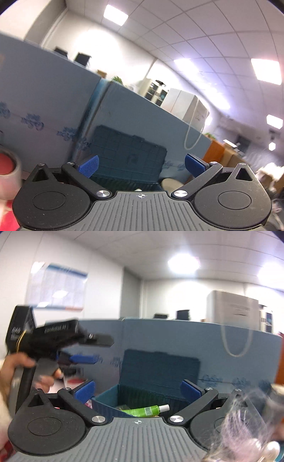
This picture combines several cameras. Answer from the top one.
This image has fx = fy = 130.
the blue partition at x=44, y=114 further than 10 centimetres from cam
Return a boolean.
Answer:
true
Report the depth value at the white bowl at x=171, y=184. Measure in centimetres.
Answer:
39.5 centimetres
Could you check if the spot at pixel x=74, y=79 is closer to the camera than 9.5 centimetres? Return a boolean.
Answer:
false
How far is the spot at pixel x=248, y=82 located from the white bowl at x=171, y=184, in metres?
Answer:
3.055 metres
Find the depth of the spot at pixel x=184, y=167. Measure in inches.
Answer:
17.1 inches
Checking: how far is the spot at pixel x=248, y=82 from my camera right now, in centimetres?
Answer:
212.8 centimetres
